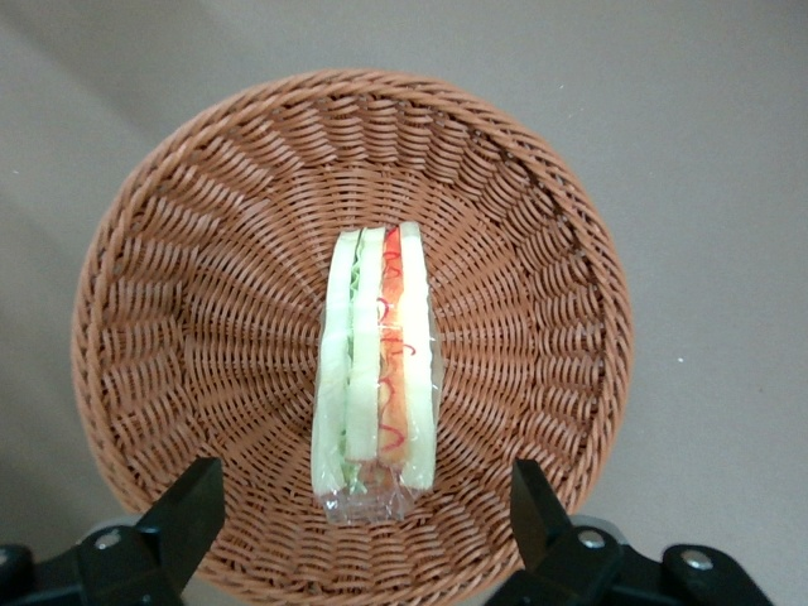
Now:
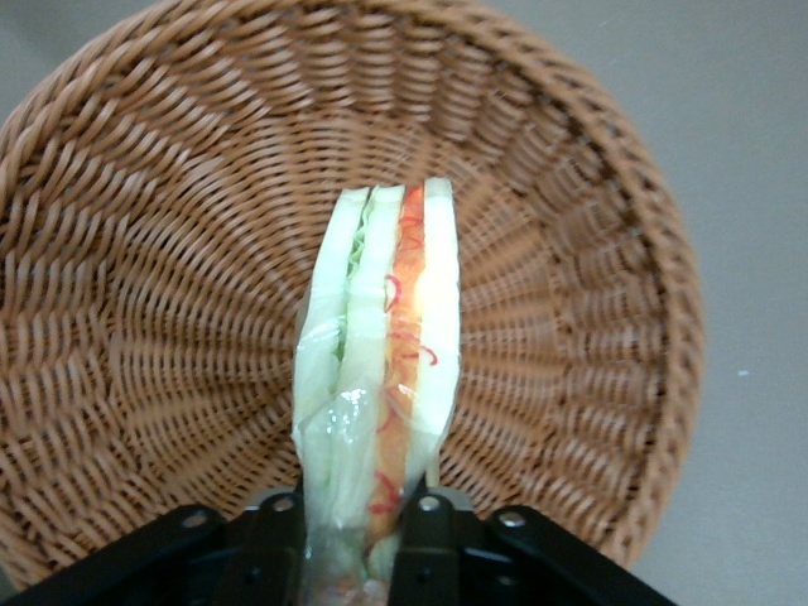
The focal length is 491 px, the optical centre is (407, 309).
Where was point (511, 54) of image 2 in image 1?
[483, 127]
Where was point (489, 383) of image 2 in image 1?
[475, 369]
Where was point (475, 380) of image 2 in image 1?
[464, 367]
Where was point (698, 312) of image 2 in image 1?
[627, 314]
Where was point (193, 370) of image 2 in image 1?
[248, 362]
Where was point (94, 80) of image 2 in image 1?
[184, 154]
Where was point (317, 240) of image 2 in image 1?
hidden
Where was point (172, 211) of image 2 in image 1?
[231, 241]
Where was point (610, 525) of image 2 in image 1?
[565, 474]
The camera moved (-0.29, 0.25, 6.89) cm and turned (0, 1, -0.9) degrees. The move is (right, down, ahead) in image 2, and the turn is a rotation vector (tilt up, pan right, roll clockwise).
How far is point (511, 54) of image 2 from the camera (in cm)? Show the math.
In image 1: (483, 127)
Lens distortion: small
With the camera's turn undone = (483, 127) rotated by (0, -1, 0.9) degrees = (477, 129)
Disparity in y = 129 - 54 = 75 px
Pixels from centre = 129 - 309 = -180 px
Depth = (focal length · move down - pixels from centre · move ahead) / disparity = (491 · 0.25 - (-180) · 6.89) / 75 = (122.75 - (-1240.2)) / 75 = 1362.95 / 75 = 18.2 cm
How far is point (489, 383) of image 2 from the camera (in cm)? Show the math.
In image 1: (475, 369)
Lens distortion: small
With the camera's turn undone = (475, 369) rotated by (0, -1, 0.9) degrees = (465, 370)
Disparity in x = 465 - 489 = -24 px
Pixels from centre = 465 - 407 = 58 px
Depth = (focal length · move right - pixels from centre · move ahead) / disparity = (491 · (-0.29) - 58 · 6.89) / (-24) = (-142.39 - 399.62) / (-24) = -542.01 / (-24) = 22.6 cm
